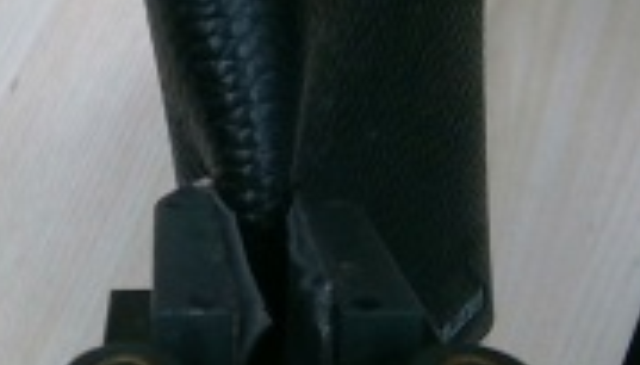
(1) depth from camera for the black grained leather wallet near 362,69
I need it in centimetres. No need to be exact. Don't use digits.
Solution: twelve centimetres
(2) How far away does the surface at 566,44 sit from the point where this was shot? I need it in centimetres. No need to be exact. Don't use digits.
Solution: twenty-five centimetres
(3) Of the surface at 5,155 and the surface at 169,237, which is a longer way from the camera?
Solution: the surface at 5,155
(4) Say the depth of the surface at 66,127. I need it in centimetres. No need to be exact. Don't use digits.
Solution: twenty-two centimetres
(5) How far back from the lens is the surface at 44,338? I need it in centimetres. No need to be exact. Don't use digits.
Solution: twenty centimetres
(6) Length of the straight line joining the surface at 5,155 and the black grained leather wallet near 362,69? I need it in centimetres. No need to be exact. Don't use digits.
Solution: thirteen centimetres
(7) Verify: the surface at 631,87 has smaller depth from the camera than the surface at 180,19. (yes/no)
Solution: no
